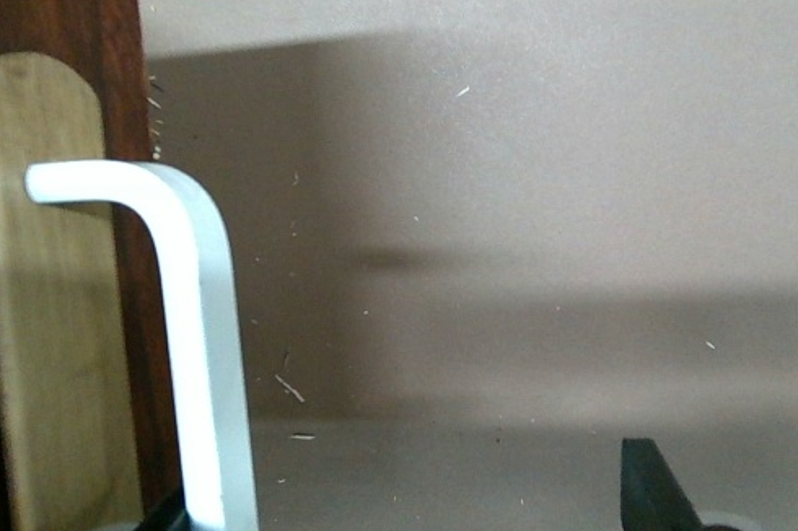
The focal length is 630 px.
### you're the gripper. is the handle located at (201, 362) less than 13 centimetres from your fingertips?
Yes.

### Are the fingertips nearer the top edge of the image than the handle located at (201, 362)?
No.

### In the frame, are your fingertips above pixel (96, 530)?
Yes.

